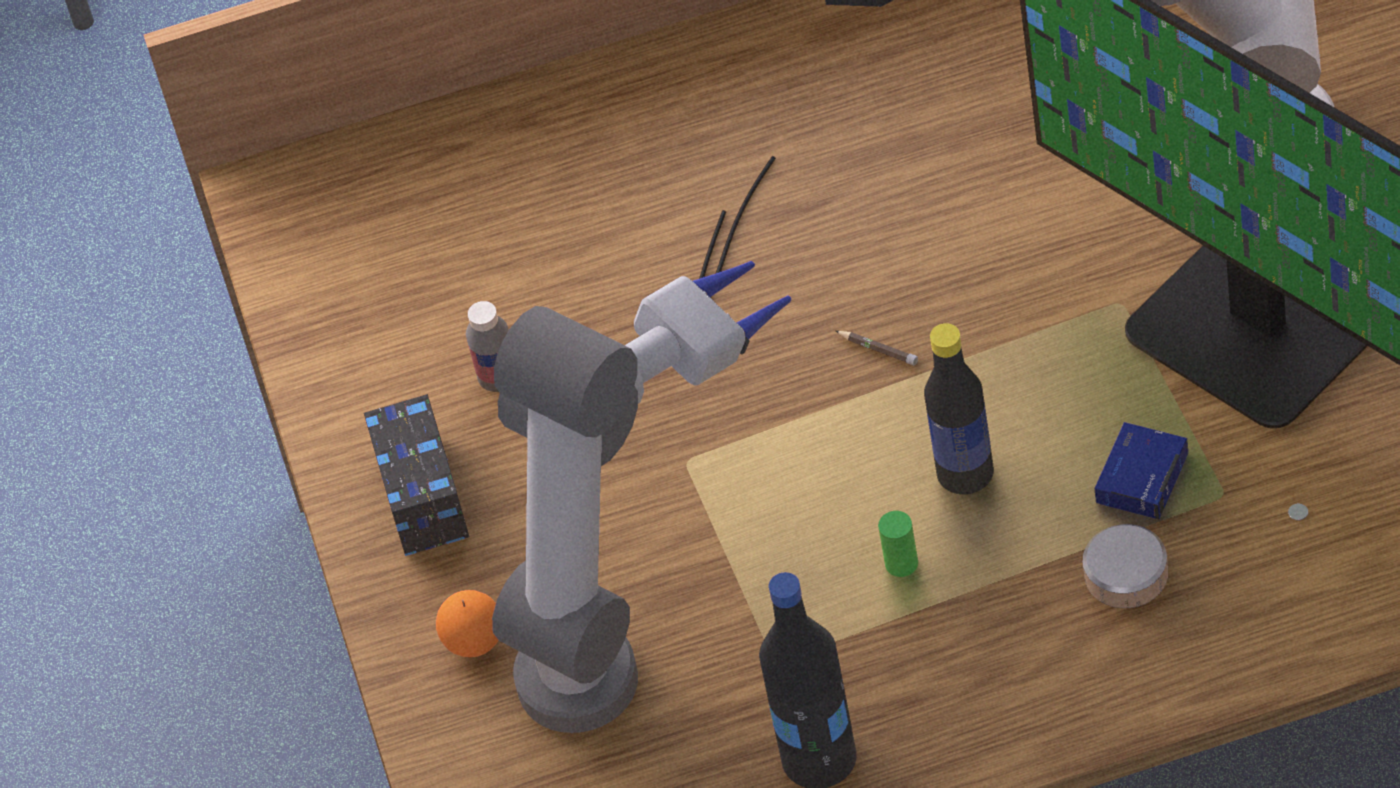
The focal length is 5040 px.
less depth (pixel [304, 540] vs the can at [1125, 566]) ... the can at [1125, 566]
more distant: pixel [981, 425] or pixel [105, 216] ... pixel [105, 216]
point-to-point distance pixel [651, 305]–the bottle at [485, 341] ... 34 cm
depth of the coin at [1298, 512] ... 514 cm
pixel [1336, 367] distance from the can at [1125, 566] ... 34 cm
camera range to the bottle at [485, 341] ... 531 cm
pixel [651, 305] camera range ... 503 cm
